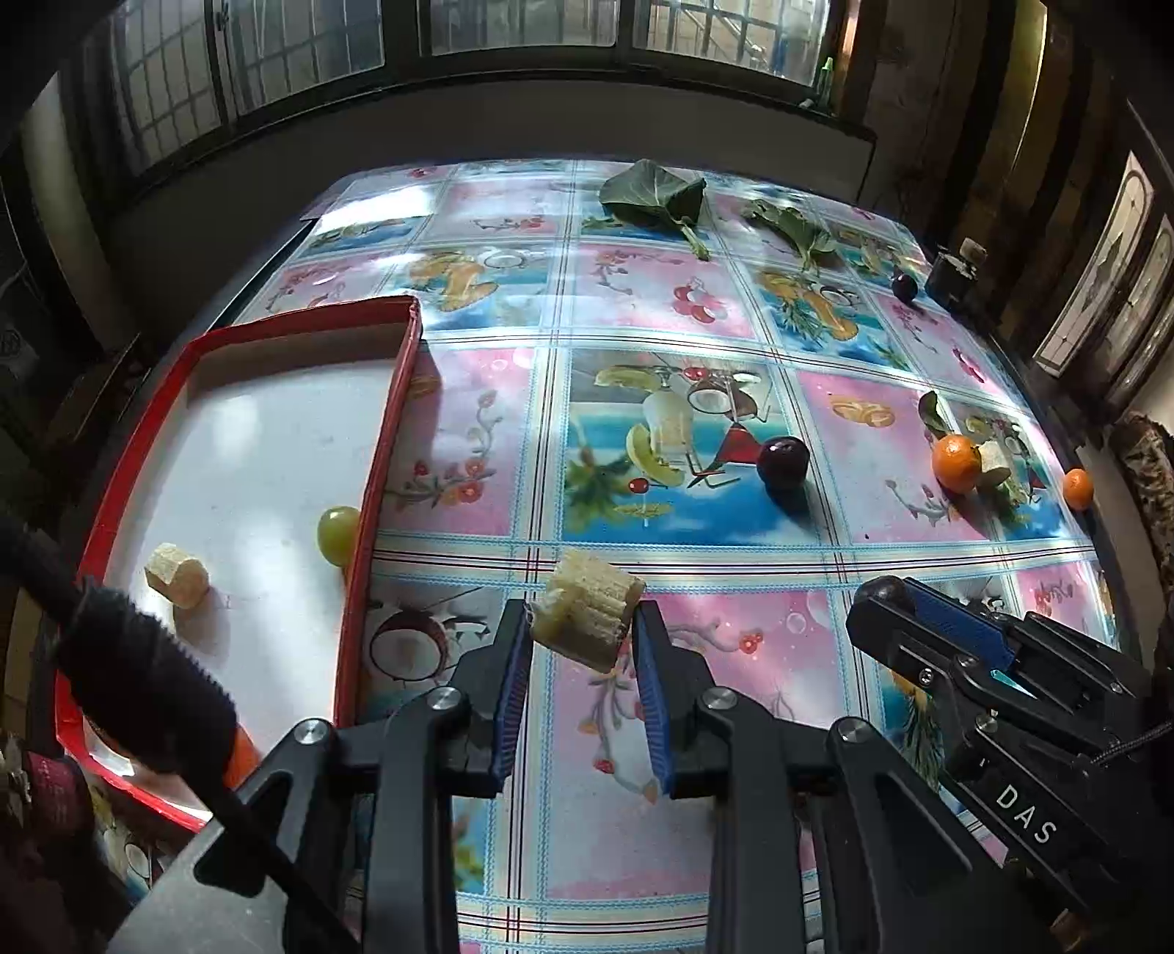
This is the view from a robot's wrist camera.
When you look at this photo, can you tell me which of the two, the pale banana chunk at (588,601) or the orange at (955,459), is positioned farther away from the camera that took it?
the orange
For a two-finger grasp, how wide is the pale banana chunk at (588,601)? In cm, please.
2.3 cm
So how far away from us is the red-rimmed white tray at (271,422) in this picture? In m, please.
0.226 m
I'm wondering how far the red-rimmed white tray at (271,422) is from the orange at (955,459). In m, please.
0.417 m
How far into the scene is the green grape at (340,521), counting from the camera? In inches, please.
6.7 in
